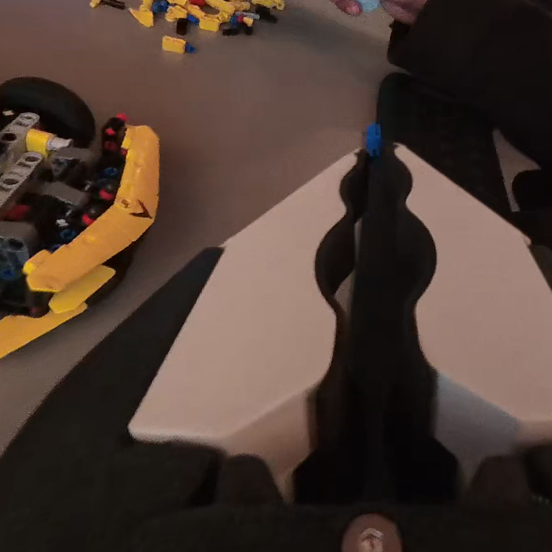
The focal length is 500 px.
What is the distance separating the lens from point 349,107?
0.379 meters

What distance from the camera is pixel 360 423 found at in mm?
197

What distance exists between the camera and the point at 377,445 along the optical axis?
0.626ft

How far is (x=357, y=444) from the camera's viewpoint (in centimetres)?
19.2
